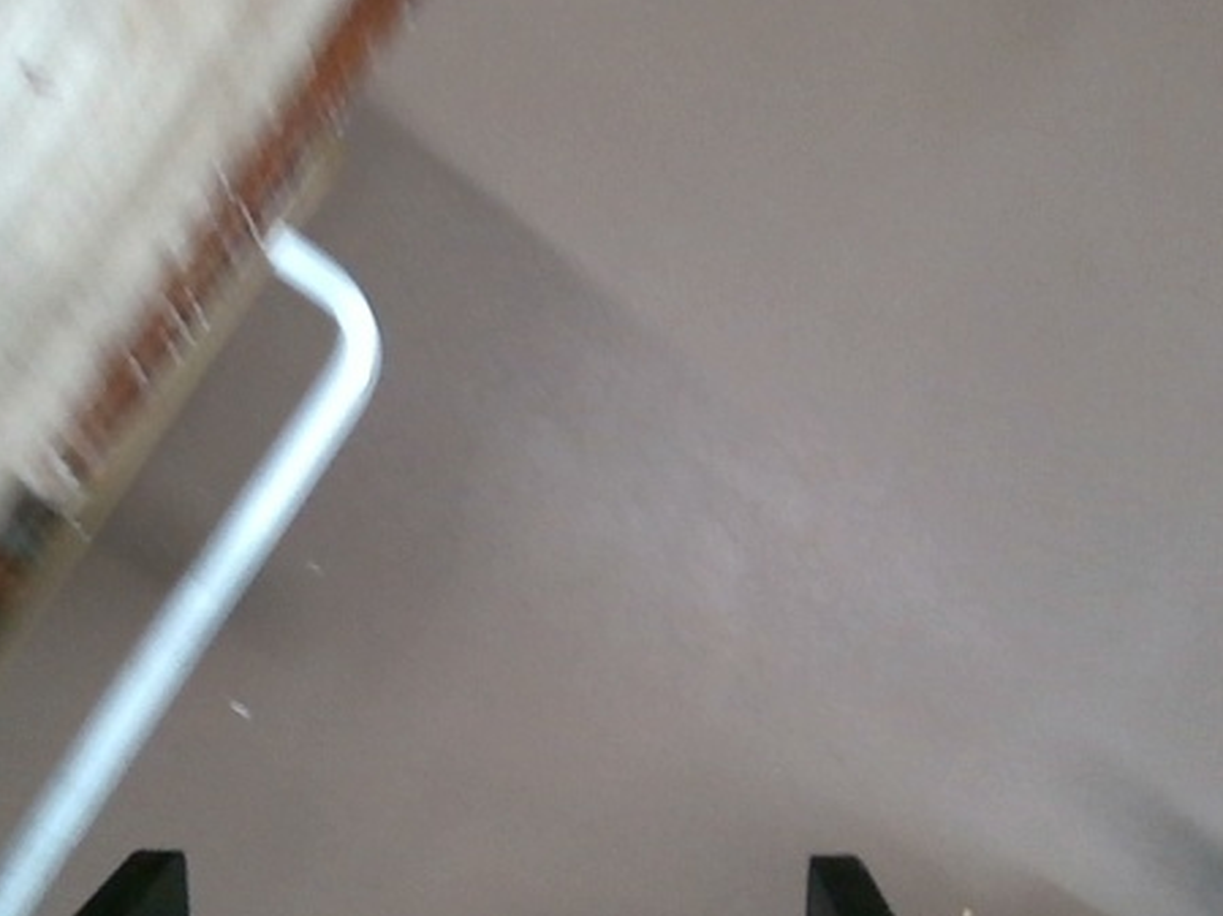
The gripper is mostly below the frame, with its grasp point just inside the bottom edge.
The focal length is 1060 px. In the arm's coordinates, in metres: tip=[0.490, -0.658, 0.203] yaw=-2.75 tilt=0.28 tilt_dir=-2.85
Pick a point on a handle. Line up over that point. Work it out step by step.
Handle: at (202, 640)
Where the gripper would land: (368, 628)
Offset right in the image ≈ -0.055 m
Offset up in the image ≈ 0.001 m
Image right, in the arm's axes = (cos(yaw), sin(yaw)) = (cos(-2.75), sin(-2.75)) = (-0.924, -0.382)
Image up, in the arm's axes = (-sin(yaw), cos(yaw)) = (0.382, -0.924)
Move = offset right · image right + offset up · image up = -0.055 · (-0.924, -0.382) + 0.001 · (0.382, -0.924) = (0.051, 0.020) m
New position = tip + move = (0.490, -0.658) + (0.051, 0.020) = (0.541, -0.638) m
Distance to move = √(0.051² + 0.020²) = 0.055 m
Lined up before the move (within 0.02 m)? 0.055 ≥ 0.02, so no
